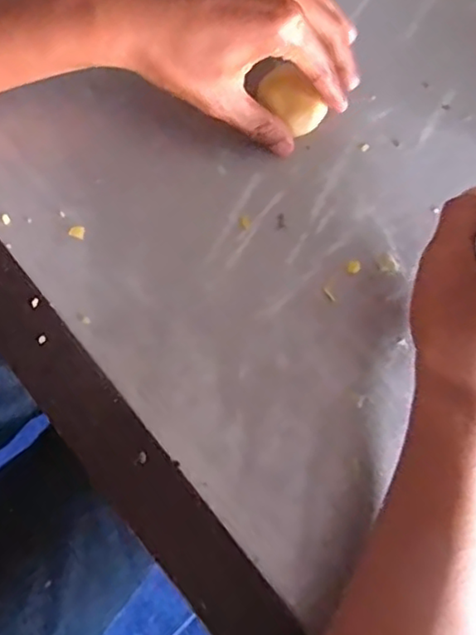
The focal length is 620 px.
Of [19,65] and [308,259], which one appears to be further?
[308,259]

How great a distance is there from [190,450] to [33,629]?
0.558 feet

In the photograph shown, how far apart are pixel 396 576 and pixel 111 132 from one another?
0.256m

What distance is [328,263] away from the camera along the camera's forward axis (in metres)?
0.357

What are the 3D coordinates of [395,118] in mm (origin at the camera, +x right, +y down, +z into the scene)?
(94, -121, 372)

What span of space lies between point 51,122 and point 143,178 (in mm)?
63

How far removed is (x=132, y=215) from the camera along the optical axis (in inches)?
13.30

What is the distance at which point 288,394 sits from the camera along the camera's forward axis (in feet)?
1.136

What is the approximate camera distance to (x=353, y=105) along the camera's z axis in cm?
36.8

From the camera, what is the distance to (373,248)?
36.3 centimetres

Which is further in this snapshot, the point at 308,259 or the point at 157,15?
the point at 308,259

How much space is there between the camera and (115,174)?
0.337m

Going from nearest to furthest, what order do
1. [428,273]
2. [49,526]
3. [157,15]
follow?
1. [157,15]
2. [428,273]
3. [49,526]

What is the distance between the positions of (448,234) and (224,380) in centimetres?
13.3

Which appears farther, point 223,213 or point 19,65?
point 223,213

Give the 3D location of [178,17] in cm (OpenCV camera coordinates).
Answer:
(-2.7, -14.1, 26.9)

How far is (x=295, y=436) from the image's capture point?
13.69 inches

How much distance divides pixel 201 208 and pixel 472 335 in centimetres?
14.7

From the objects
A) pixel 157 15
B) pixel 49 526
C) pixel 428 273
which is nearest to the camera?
pixel 157 15

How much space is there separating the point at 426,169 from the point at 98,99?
0.649 feet

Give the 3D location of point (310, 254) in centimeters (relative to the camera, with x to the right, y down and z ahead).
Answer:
(3.9, -3.8, 35.5)

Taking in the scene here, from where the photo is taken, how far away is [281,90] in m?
0.338

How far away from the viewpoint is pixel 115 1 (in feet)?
0.868
